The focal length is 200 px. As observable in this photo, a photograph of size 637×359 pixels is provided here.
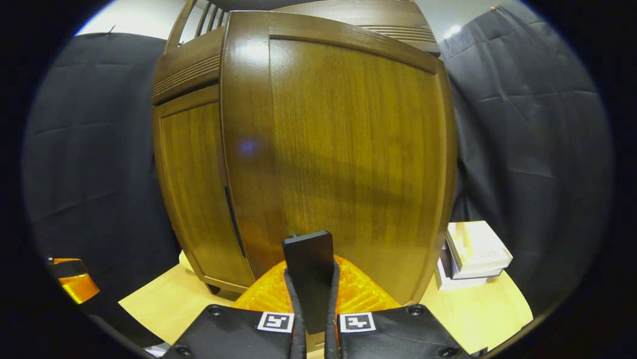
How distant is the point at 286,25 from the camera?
0.415ft

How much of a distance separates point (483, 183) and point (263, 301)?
1.080 meters

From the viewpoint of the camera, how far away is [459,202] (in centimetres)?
90.5

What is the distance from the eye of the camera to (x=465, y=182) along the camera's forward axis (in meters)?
0.871

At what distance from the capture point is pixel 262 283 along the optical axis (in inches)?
3.73

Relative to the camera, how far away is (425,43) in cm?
16.2

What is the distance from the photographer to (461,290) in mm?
352

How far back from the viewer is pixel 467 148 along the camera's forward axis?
0.832 metres

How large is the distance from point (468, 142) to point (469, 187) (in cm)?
27.2

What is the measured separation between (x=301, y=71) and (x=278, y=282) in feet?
0.587

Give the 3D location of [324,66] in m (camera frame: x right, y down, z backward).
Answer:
(0.006, -0.114, -0.150)

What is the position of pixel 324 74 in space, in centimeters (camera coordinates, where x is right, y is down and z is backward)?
(0.6, -10.5, -15.3)

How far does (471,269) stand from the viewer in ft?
1.126

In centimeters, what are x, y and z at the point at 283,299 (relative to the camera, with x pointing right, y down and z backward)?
(-1.7, 6.8, -8.0)

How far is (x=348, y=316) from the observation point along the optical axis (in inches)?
2.51
